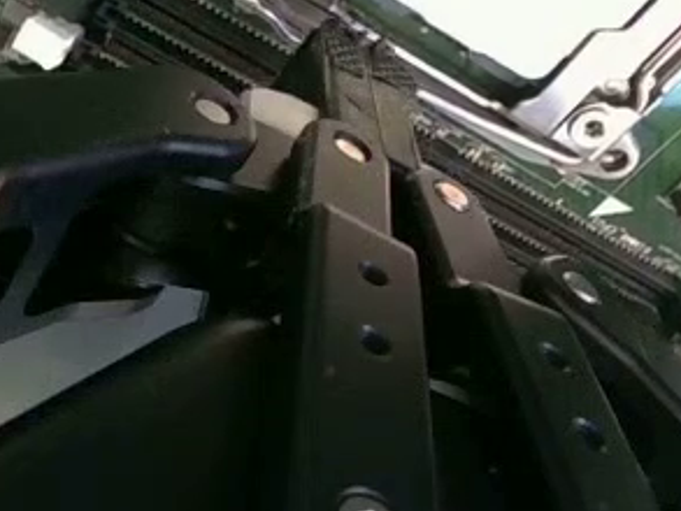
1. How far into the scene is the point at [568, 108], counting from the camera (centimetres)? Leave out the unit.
17.0
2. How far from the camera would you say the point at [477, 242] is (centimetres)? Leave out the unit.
11.9
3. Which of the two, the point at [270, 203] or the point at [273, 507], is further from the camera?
point at [270, 203]
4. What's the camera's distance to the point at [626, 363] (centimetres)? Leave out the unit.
11.1
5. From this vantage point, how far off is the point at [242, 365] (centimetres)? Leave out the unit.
8.3
